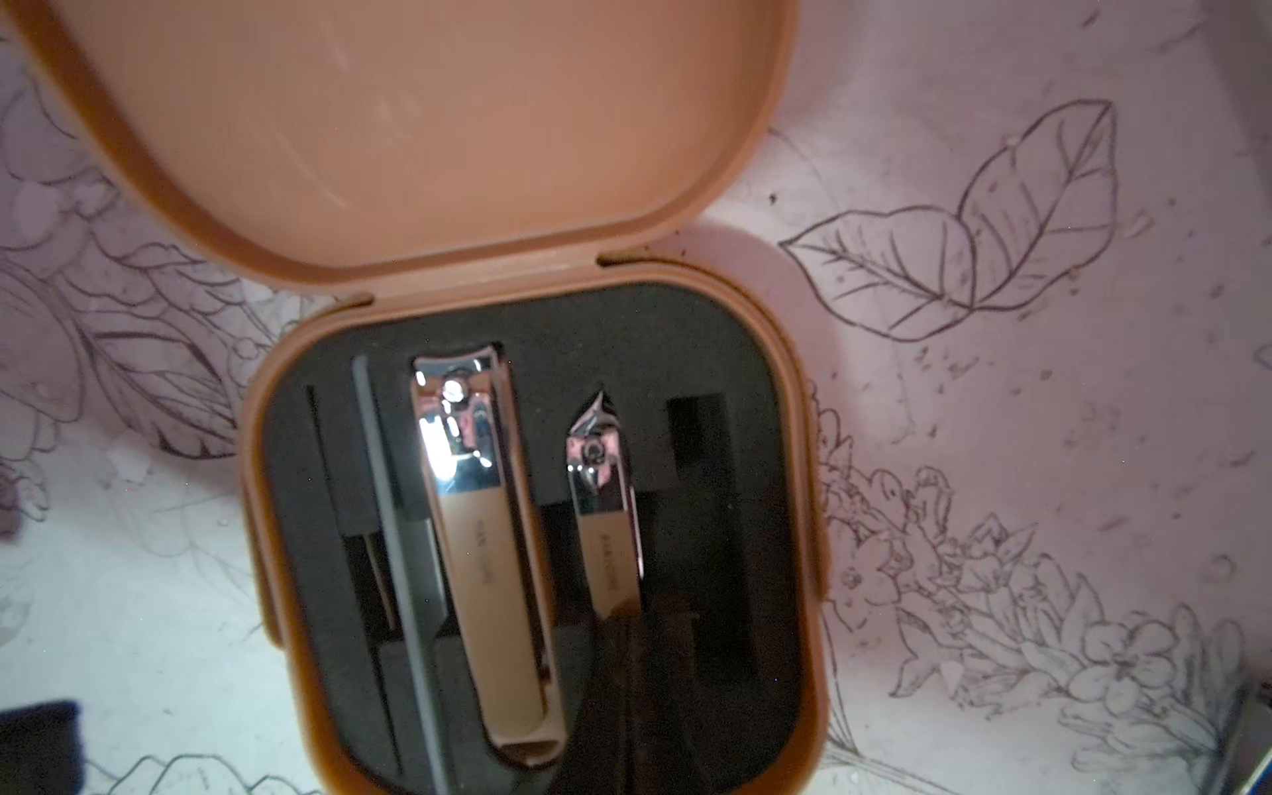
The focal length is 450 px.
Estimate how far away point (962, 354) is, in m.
0.09
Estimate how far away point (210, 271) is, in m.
0.10
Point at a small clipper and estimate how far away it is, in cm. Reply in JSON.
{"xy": [601, 523], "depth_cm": 8.7}
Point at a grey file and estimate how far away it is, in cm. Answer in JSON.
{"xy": [399, 550], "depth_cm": 8.7}
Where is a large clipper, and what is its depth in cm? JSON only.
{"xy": [481, 550], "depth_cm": 8.5}
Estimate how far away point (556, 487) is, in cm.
8.6
